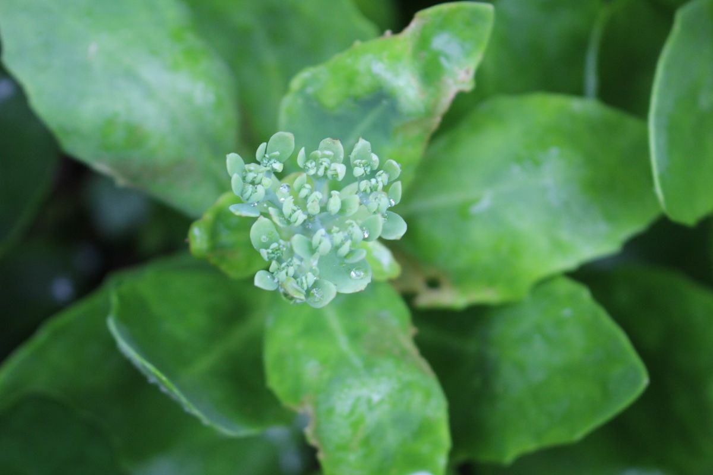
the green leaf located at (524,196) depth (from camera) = 27.4 centimeters
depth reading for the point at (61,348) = 28.1 centimeters
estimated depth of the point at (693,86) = 27.0 centimeters
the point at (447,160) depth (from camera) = 28.3 centimeters
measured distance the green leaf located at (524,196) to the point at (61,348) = 11.9 centimeters
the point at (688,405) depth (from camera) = 29.8 centimeters
